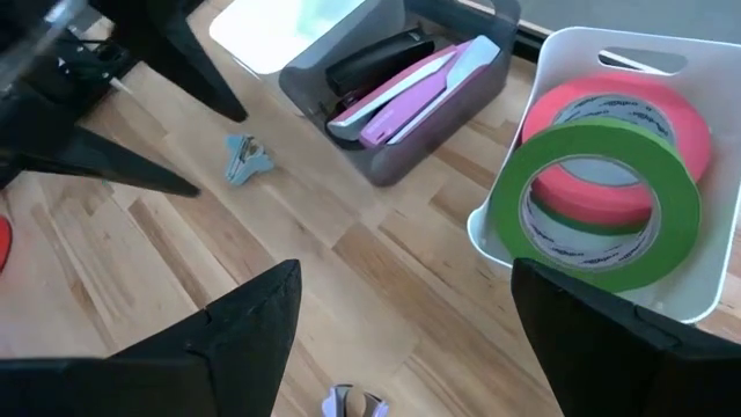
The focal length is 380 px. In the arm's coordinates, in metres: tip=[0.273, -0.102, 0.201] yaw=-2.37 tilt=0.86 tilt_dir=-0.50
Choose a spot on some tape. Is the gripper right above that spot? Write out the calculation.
Tape: at (623, 266)
Where the gripper would land: (480, 347)
Offset right in the image ≈ 0.101 m
Offset up in the image ≈ 0.042 m
Image right, in the arm's axes = (cos(yaw), sin(yaw)) = (cos(-2.37), sin(-2.37)) = (-0.717, -0.697)
Image up, in the arm's axes = (-sin(yaw), cos(yaw)) = (0.697, -0.717)
Move = offset right × image right + offset up × image up = 0.101 × (-0.717, -0.697) + 0.042 × (0.697, -0.717) = (-0.043, -0.101) m
Target = tip + move = (0.273, -0.102) + (-0.043, -0.101) = (0.230, -0.203) m
Distance to move = √((-0.043)² + (-0.101)²) = 0.110 m
Lined up (within 0.02 m)? 0.110 ≥ 0.02, so no
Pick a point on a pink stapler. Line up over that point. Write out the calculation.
Pink stapler: at (412, 105)
Where the gripper would land: (480, 347)
Offset right in the image ≈ -0.035 m
Offset up in the image ≈ 0.215 m
Image right, in the arm's axes = (cos(yaw), sin(yaw)) = (cos(-2.37), sin(-2.37)) = (-0.717, -0.697)
Image up, in the arm's axes = (-sin(yaw), cos(yaw)) = (0.697, -0.717)
Move = offset right × image right + offset up × image up = -0.035 × (-0.717, -0.697) + 0.215 × (0.697, -0.717) = (0.175, -0.130) m
Target = tip + move = (0.273, -0.102) + (0.175, -0.130) = (0.448, -0.232) m
Distance to move = √(0.175² + (-0.130)²) = 0.218 m
Already lined up (within 0.02 m)? 0.218 ≥ 0.02, so no
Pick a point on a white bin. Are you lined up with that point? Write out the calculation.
White bin: at (683, 295)
Where the gripper would land: (480, 347)
Offset right in the image ≈ 0.123 m
Offset up in the image ≈ 0.019 m
Image right, in the arm's axes = (cos(yaw), sin(yaw)) = (cos(-2.37), sin(-2.37)) = (-0.717, -0.697)
Image up, in the arm's axes = (-sin(yaw), cos(yaw)) = (0.697, -0.717)
Move = offset right × image right + offset up × image up = 0.123 × (-0.717, -0.697) + 0.019 × (0.697, -0.717) = (-0.075, -0.099) m
Target = tip + move = (0.273, -0.102) + (-0.075, -0.099) = (0.198, -0.201) m
Distance to move = √((-0.075)² + (-0.099)²) = 0.124 m
Lined up (within 0.02 m)? 0.124 ≥ 0.02, so no
